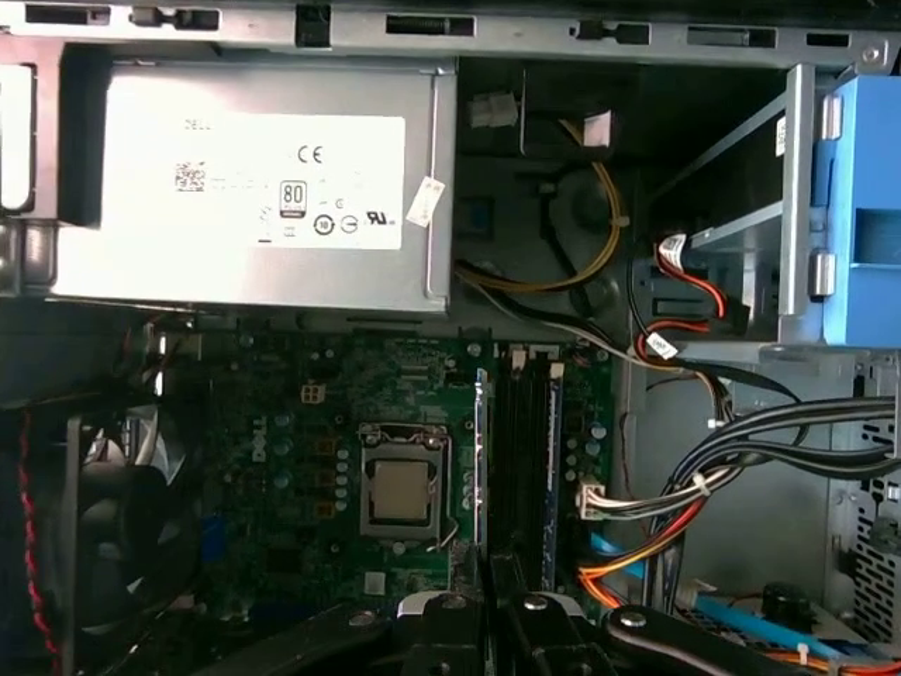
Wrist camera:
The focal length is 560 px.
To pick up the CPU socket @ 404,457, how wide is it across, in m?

0.048 metres

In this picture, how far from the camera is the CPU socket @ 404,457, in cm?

31.7 centimetres

